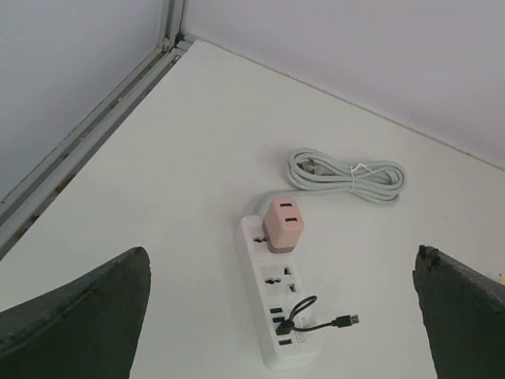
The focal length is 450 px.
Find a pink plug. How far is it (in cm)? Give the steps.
Position in the image: (282, 220)
Edges: (275, 198), (290, 251)
Apparent span = sqrt((290 - 275)^2 + (251 - 198)^2) = 55 px
Actual span ≈ 5.5 cm
Depth = focal length * actual span / apparent span = 450 * 5.5 / 55 = 45.0 cm
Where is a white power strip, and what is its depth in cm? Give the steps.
Position in the image: (276, 291)
Edges: (247, 297), (303, 284)
Apparent span = sqrt((303 - 247)^2 + (297 - 284)^2) = 57 px
Actual span ≈ 5.7 cm
Depth = focal length * actual span / apparent span = 450 * 5.7 / 57 = 45.0 cm
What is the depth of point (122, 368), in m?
0.123
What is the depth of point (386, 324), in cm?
48.5
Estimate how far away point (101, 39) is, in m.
0.557
